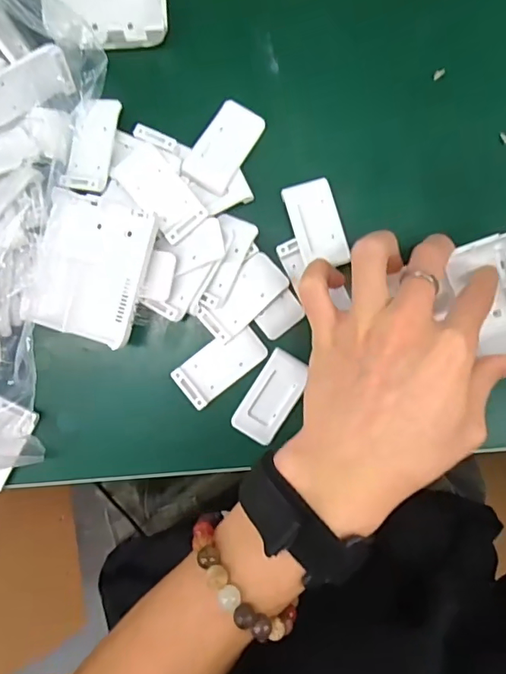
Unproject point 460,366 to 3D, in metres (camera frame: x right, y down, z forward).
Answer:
(0.095, 0.013, 0.227)

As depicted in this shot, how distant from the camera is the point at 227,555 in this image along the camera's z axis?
233 mm

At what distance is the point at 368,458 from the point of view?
22.3cm

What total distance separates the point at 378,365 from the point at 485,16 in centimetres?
22.9

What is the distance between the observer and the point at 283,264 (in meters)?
0.304

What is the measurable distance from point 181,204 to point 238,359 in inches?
3.83

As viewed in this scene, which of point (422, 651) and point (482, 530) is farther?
point (482, 530)

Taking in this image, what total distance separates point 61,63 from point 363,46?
0.586 ft

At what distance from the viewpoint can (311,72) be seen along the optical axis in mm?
305

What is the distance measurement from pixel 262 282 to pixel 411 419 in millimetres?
121

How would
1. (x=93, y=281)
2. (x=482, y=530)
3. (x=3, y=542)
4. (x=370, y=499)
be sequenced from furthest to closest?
(x=3, y=542)
(x=482, y=530)
(x=93, y=281)
(x=370, y=499)

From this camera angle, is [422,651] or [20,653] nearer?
[422,651]

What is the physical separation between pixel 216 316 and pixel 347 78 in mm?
169

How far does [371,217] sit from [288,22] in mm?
128

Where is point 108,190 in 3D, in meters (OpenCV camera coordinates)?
(-0.084, -0.085, 0.288)

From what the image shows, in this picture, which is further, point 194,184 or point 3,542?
point 3,542

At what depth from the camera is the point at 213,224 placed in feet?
0.944

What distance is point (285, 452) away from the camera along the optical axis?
0.235 m

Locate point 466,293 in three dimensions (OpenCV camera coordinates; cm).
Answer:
(11.0, -2.2, 25.4)

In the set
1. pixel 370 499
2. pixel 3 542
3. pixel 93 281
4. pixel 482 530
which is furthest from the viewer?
pixel 3 542

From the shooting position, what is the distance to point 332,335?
25.7cm

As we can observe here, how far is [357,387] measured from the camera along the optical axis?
23.6cm

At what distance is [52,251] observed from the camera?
0.288 meters
